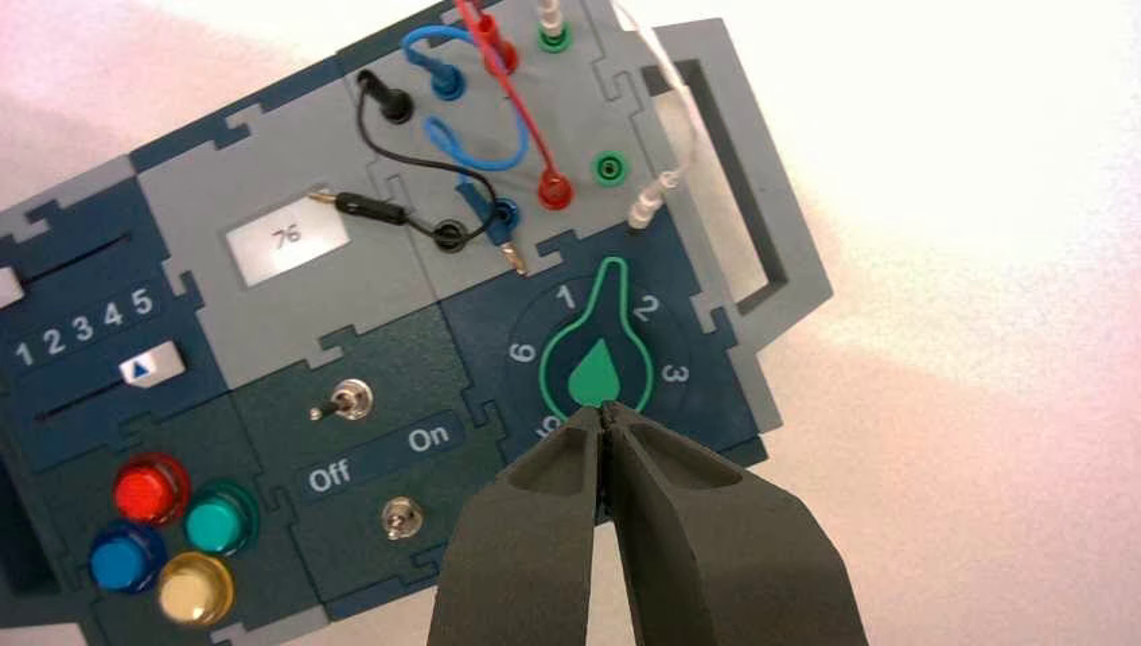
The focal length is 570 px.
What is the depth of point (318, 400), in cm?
24.8
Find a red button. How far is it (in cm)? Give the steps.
Position in the image: (152, 483)
Endpoints: (146, 522), (157, 454)
Size in pixels = sqrt((157 - 146)**2 + (522 - 454)**2) = 69 px
Physical size ~ 2.8 cm
Depth = focal length * physical size / size in pixels = 570 * 2.8 / 69 = 23.1 cm
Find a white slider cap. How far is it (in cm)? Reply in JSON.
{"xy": [152, 366], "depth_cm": 24.1}
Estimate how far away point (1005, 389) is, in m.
0.296
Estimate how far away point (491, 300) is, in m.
0.242
